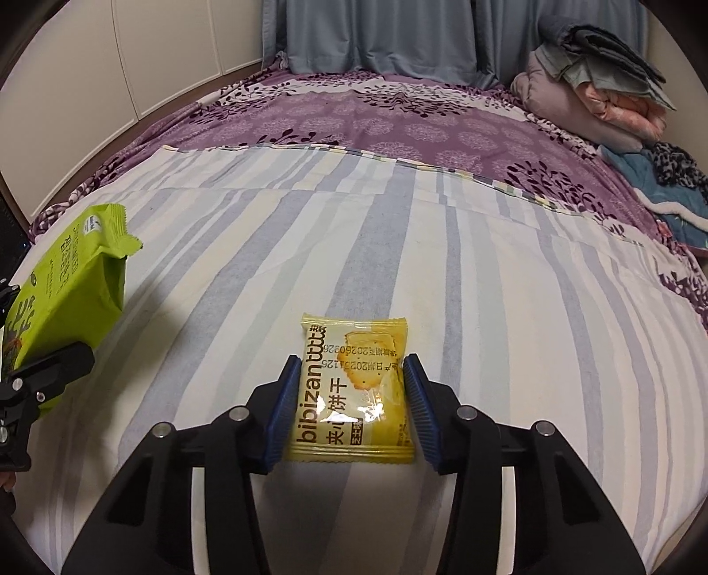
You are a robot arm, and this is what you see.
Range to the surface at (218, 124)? approx. 0.56 m
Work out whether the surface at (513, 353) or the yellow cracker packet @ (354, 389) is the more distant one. the surface at (513, 353)
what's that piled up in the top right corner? it's a stack of folded bedding or fabric.
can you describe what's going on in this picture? a black gripper is reaching over a bed with a striped sheet, with its jaws on either side of a small yellow snack packet. another black gripper on the left is holding a bright green packet. behind them there's a purple patterned cover, a pile of folded bedding and blue-grey curtains.
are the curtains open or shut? they look shut.
